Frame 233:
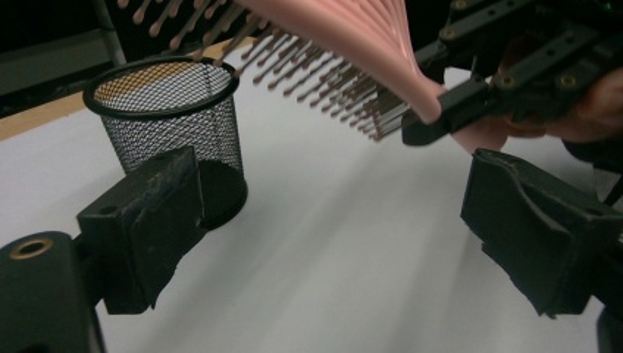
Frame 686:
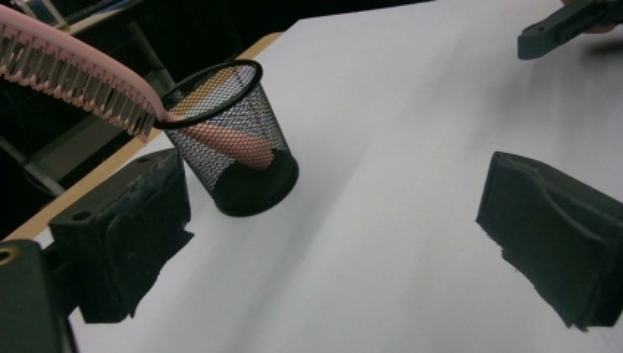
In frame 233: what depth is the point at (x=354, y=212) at ~25.0 cm
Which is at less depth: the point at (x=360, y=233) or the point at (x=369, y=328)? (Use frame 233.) The point at (x=369, y=328)
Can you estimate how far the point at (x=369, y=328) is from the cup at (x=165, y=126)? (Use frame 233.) ~15.8 cm
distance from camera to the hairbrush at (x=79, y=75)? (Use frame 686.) ~16.0 cm
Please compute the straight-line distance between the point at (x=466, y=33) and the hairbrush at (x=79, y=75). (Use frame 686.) ~40.6 cm
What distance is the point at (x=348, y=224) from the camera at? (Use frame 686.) ~23.0 cm
